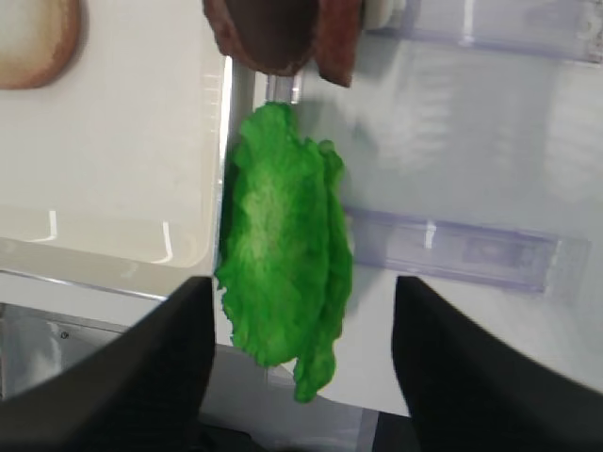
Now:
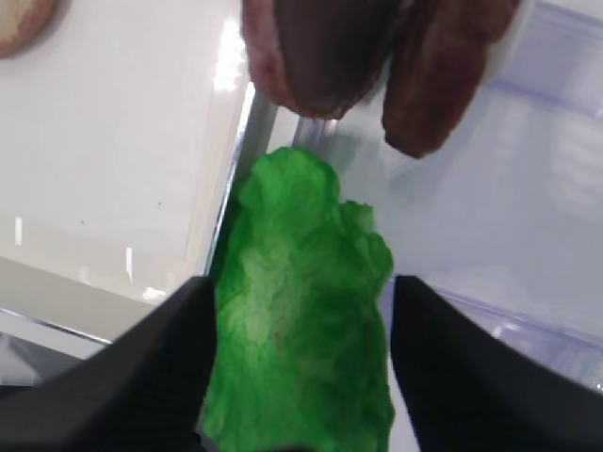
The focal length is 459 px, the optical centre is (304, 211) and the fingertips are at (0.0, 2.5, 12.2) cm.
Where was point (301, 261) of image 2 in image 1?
[280, 181]
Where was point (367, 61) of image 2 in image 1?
[307, 30]
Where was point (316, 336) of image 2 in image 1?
[297, 230]
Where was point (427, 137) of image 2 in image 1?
[339, 60]
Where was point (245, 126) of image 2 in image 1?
[229, 98]
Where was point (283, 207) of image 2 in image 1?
[263, 150]
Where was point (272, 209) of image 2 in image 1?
[257, 155]
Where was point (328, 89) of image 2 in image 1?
[276, 47]
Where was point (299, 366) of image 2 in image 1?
[289, 256]
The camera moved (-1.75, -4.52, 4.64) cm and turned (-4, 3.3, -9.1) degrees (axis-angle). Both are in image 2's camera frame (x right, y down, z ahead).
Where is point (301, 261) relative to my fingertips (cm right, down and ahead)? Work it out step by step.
In image 1: (280, 181)
Lens distortion: small
Corrected for the turn = (280, 181) rotated by (4, -3.3, 9.1) degrees = (261, 143)
Disparity in y = 143 - 261 = -118 px
Pixels from centre = 143 - 211 = -68 px
Depth = (focal length * move down - pixels from centre * move ahead) / disparity = (459 * (-4.52) - (-68) * 4.64) / (-118) = (-2074.68 - (-315.52)) / (-118) = -1759.16 / (-118) = 14.9 cm
Right of the camera = (x - centre x) * depth / focal length = (301 - 304) * 14.9 / 459 = -0.1 cm
Down from the camera = (y - centre y) * depth / focal length = (261 - 211) * 14.9 / 459 = 1.6 cm
Offset = (right, down, depth) - fingertips = (-0.1, 1.6, 14.9) - (0.0, 2.5, 12.2) = (-0.1, -0.9, 2.7) cm
Between the fingers? no
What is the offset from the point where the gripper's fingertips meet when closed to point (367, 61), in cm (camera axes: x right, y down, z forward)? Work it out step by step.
In image 1: (307, 30)
Lens distortion: small
Corrected for the turn = (307, 30) rotated by (4, -3.3, 9.1) degrees = (312, -7)
Disparity in y = -7 - 61 = -68 px
Pixels from centre = -7 - 211 = -218 px
Depth = (focal length * move down - pixels from centre * move ahead) / disparity = (459 * (-4.52) - (-218) * 4.64) / (-68) = (-2074.68 - (-1011.52)) / (-68) = -1063.16 / (-68) = 15.6 cm
Right of the camera = (x - centre x) * depth / focal length = (367 - 304) * 15.6 / 459 = 2.1 cm
Down from the camera = (y - centre y) * depth / focal length = (61 - 211) * 15.6 / 459 = -5.1 cm
Offset = (right, down, depth) - fingertips = (2.1, -5.1, 15.6) - (0.0, 2.5, 12.2) = (2.1, -7.6, 3.4) cm
Between the fingers? no
